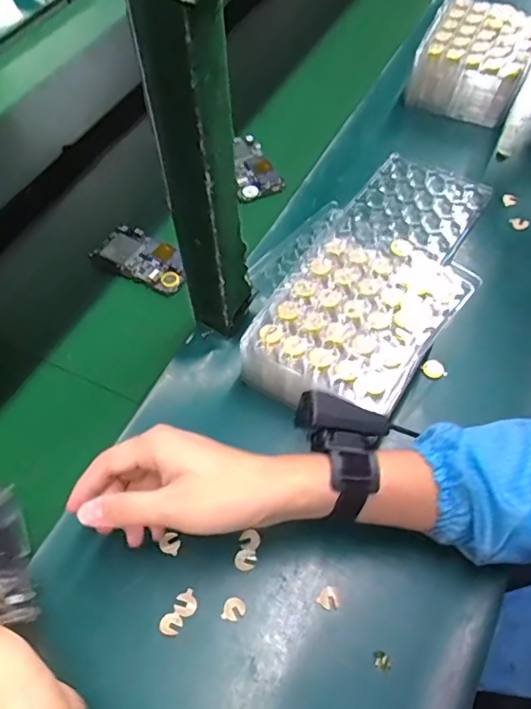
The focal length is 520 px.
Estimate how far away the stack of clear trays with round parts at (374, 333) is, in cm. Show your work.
Edge pixels: (408, 241), (294, 408)
True size ~ 19.4 cm
Apparent size = sqrt((408 - 294)**2 + (408 - 241)**2) = 202 px
Distance from the camera = focal length * true size / apparent size = 520 * 19.4 / 202 = 49.9 cm
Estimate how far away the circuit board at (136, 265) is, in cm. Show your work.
Edge pixels: (94, 250), (181, 286)
True size ~ 11.3 cm
Apparent size = sqrt((181 - 94)**2 + (286 - 250)**2) = 94 px
Distance from the camera = focal length * true size / apparent size = 520 * 11.3 / 94 = 62.5 cm
